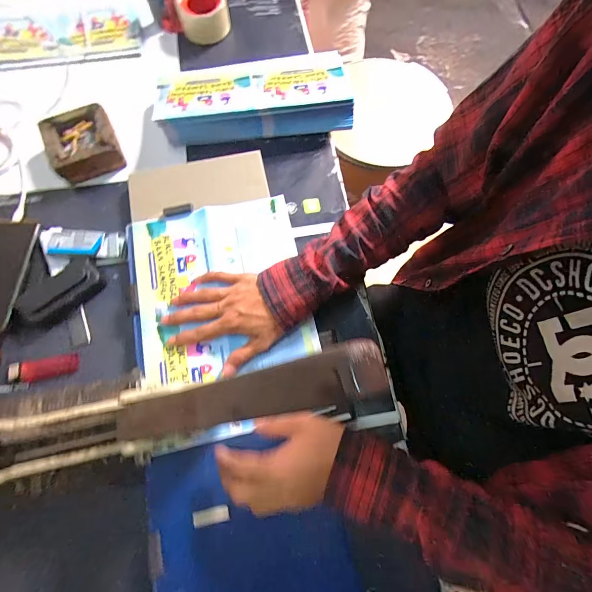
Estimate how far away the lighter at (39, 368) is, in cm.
40.4
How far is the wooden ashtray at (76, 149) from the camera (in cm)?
48.9
